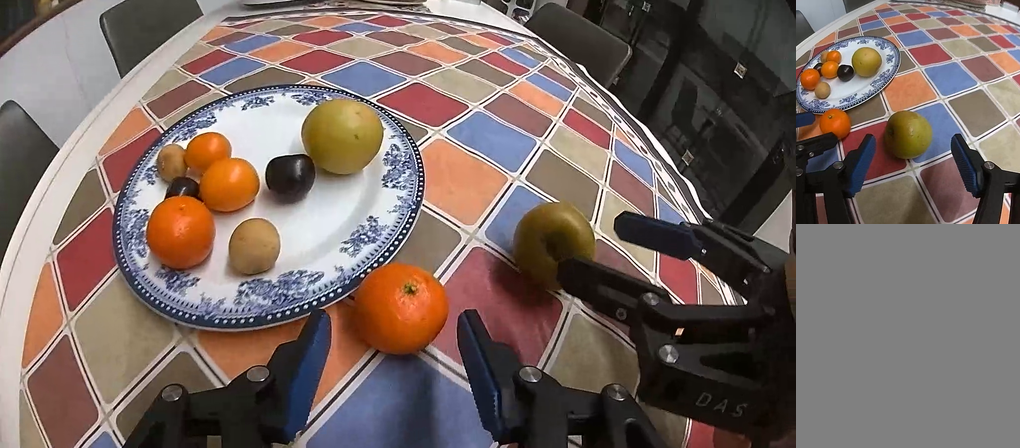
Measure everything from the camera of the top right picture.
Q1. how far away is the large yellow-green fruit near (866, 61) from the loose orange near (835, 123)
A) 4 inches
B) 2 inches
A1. A

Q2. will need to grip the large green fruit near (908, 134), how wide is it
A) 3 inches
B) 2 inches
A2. B

